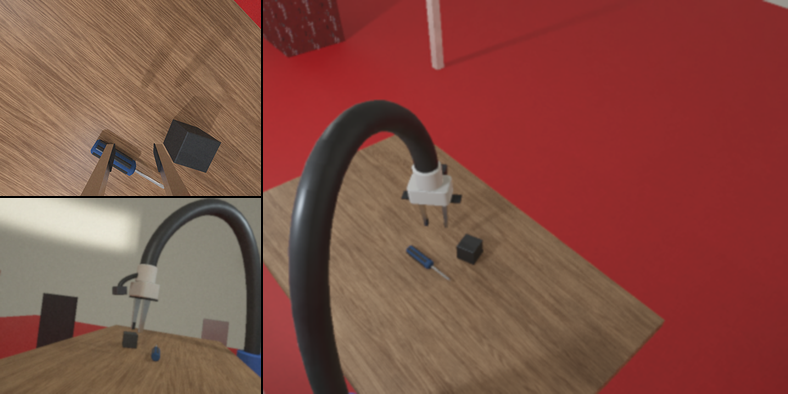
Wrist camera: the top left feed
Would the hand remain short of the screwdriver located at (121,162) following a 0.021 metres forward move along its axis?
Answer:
Yes
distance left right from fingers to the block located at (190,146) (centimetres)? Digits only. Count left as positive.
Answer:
-7.0
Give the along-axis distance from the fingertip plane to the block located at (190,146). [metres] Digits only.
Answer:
0.023
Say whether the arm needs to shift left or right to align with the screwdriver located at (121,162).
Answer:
left
